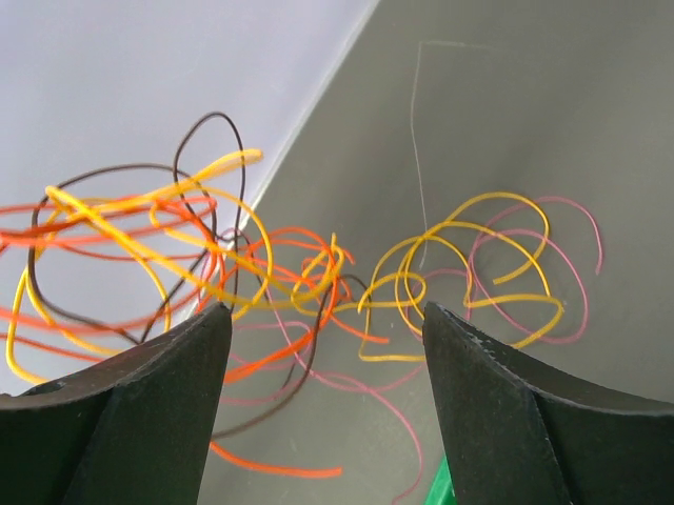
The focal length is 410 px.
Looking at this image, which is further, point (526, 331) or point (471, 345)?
point (526, 331)

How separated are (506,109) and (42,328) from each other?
1.873ft

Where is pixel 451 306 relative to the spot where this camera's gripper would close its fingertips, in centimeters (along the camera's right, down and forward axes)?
(9.5, 2.0, 18.0)

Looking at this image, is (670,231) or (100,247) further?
(100,247)

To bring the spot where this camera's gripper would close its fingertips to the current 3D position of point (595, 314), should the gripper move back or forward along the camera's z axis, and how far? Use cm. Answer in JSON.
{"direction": "forward", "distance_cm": 12.1}

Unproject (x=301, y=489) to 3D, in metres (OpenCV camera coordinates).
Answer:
(-0.032, 0.210, 0.368)

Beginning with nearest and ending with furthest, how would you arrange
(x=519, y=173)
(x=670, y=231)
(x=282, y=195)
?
(x=670, y=231), (x=519, y=173), (x=282, y=195)

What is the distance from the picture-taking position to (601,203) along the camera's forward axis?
11.17 inches

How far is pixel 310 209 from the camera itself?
449 millimetres

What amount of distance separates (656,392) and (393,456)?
0.606 feet

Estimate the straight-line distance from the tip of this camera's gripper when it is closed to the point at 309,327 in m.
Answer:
0.265

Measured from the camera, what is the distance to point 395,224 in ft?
1.246

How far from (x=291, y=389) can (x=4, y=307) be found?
0.348m

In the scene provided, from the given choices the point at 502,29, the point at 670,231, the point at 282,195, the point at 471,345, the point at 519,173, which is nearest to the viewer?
the point at 471,345

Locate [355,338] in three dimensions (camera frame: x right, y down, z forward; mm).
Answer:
(17, 75, 374)

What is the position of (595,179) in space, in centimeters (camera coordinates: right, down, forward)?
(18.4, -5.5, 29.0)

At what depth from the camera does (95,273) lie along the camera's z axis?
20.06 inches

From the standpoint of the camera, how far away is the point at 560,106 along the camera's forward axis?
1.044 ft

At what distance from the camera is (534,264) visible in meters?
0.300

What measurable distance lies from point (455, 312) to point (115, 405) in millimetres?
289

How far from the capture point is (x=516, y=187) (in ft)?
1.057

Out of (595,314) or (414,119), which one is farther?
(414,119)

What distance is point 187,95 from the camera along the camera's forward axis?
1.529 ft

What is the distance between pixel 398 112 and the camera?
0.412 metres

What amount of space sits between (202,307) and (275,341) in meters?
0.145

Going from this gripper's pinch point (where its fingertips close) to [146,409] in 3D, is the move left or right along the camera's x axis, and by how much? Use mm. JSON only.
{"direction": "left", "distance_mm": 34}

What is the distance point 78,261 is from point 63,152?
0.445 feet
